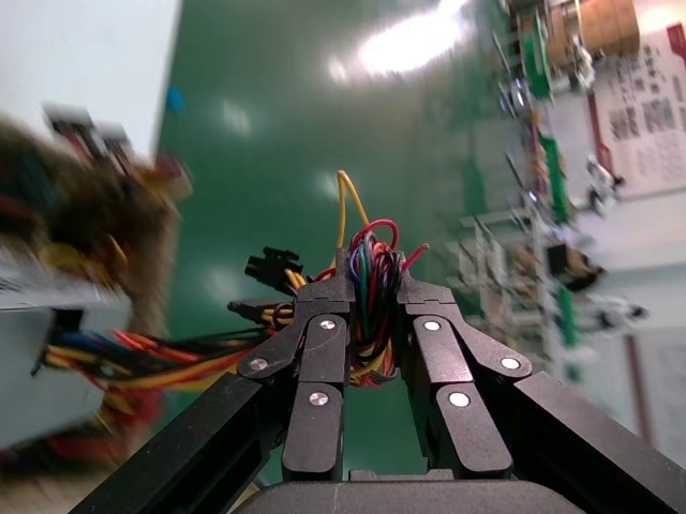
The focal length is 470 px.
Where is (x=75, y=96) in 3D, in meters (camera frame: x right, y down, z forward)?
(-0.380, -0.227, 0.657)

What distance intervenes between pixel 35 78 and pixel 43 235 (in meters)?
0.374

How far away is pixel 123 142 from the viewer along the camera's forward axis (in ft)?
1.323

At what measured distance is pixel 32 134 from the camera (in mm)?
349

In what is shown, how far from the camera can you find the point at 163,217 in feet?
1.426

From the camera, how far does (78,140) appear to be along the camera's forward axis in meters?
0.390

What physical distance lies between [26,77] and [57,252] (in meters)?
0.391

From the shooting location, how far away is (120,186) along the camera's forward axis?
39.3 centimetres

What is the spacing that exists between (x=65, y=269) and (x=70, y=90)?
1.394 feet

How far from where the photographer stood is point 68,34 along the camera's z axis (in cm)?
66.2

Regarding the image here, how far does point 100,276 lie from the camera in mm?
363

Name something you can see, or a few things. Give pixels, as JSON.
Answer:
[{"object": "wires", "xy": [371, 268]}]

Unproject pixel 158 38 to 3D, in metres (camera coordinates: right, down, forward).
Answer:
(-0.318, -0.377, 0.800)

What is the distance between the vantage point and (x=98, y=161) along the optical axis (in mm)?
383
